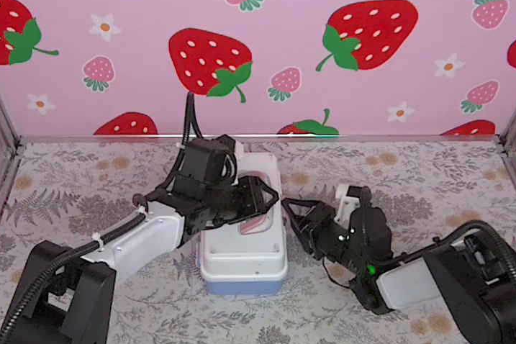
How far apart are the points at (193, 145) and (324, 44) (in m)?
0.474
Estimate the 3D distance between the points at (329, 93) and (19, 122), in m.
0.725
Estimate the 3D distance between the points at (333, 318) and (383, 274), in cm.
20.1
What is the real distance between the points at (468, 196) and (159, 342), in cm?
72.0
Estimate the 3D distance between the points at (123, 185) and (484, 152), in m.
0.835
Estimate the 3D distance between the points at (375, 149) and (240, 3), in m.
0.464
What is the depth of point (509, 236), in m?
1.069
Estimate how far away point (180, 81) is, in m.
1.161
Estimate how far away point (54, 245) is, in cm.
55.3
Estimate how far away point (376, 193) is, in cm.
114.2
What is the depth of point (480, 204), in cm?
112.9
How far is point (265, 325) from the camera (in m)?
0.952
